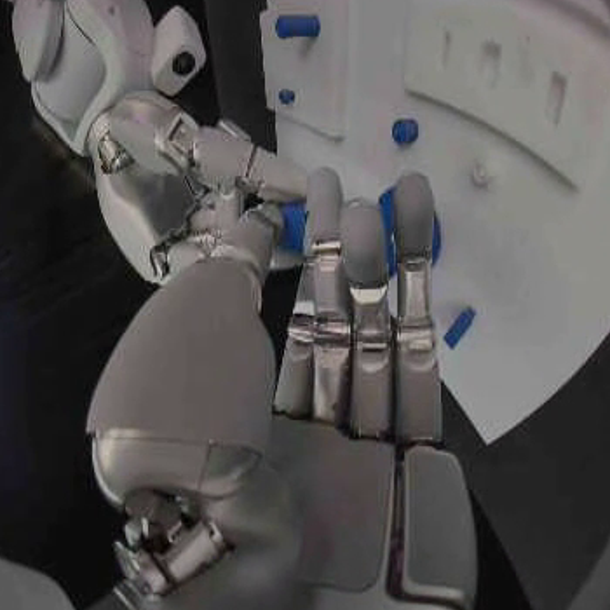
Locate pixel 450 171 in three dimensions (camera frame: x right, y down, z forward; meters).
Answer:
(0.096, -0.065, 0.129)

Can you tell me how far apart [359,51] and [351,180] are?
0.097 metres

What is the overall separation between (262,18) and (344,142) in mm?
171

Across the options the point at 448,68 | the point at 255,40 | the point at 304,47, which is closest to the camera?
the point at 448,68

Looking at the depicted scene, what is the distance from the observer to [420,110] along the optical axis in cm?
12.7

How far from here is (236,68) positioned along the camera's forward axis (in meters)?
0.341

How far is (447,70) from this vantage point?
9.6 cm

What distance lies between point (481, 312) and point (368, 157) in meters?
0.133

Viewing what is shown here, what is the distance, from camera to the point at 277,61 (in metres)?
0.210

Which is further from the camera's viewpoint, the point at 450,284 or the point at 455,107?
the point at 450,284

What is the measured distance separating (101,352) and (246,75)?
0.876m

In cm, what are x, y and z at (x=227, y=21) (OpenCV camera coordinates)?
(-12.6, -41.2, 29.0)

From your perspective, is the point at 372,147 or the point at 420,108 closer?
the point at 420,108

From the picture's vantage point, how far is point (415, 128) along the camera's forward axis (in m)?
0.134

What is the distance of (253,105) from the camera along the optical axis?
0.345 metres

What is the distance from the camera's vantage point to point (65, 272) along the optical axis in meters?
0.862

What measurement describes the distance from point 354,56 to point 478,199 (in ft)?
0.419

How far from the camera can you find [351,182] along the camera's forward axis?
0.218 metres

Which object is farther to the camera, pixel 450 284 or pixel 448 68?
pixel 450 284

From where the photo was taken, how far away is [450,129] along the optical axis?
11.6 centimetres

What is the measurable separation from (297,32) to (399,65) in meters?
0.085

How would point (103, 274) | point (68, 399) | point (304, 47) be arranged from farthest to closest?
point (103, 274)
point (68, 399)
point (304, 47)

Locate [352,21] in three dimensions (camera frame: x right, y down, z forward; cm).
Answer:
(4.5, -17.3, 13.1)
